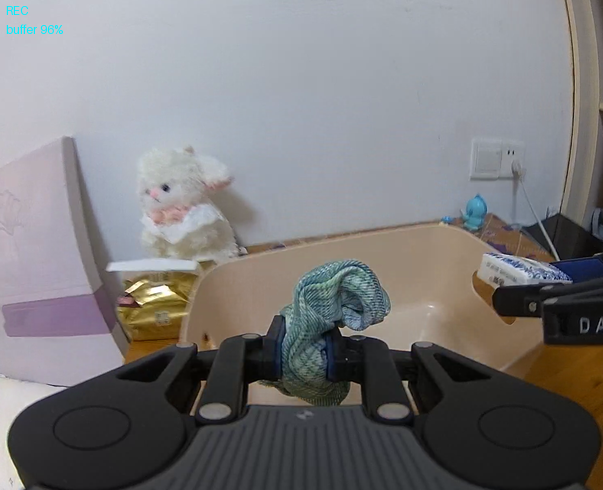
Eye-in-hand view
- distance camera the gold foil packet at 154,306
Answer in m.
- It's about 0.357 m away.
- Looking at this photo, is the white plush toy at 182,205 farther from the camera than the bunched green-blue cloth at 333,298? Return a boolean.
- true
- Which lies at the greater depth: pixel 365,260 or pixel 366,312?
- Pixel 365,260 is the more distant one.
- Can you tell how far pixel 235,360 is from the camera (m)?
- Estimated at 0.085 m.
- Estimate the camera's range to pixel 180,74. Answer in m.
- Depth: 0.423 m.
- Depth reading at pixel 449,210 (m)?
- Approximately 0.611 m.
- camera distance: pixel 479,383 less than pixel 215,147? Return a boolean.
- true
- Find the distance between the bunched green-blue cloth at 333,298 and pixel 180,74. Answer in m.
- 0.484 m
